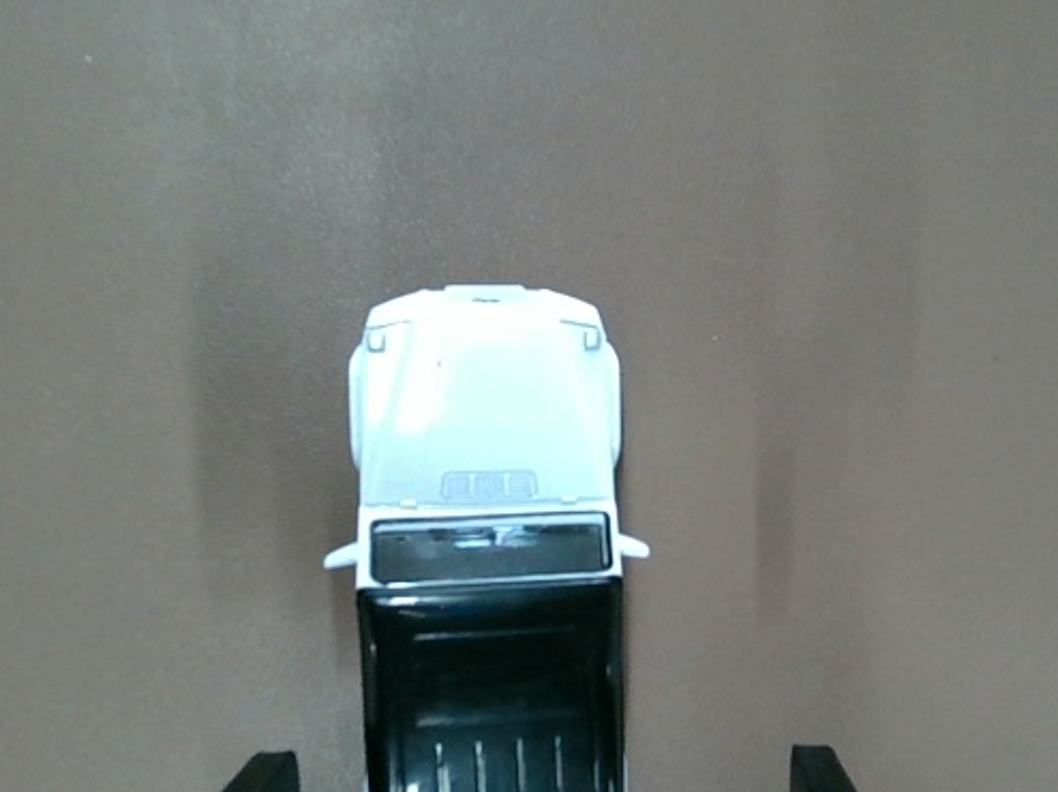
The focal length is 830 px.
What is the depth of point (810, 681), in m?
0.196
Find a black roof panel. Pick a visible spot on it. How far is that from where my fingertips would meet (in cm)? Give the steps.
Where the fingertips would meet: at (549, 766), depth: about 16.4 cm
Black roof panel: at (493, 752), depth: about 13.7 cm
Ahead = object depth - fingertip depth = 13.7 - 16.4 = -2.7 cm
Right of the fingertips: about -0.8 cm
Down from the fingertips: about -1.2 cm
Distance = sqrt(ahead^2 + right^2 + down^2) = sqrt((-2.7)^2 + (-0.8)^2 + (-1.2)^2) = 3.1 cm
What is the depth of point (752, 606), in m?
0.192
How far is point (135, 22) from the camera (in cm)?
16.3
